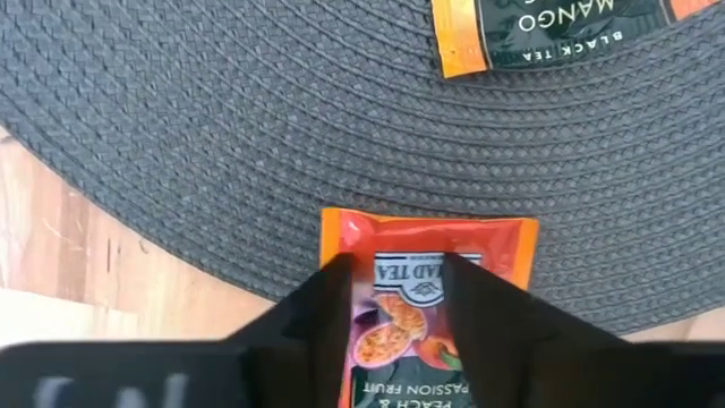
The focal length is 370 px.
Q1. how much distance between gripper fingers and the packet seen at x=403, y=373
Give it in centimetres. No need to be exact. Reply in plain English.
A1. The packet seen at x=403, y=373 is located 3 centimetres from the end effector's fingertips.

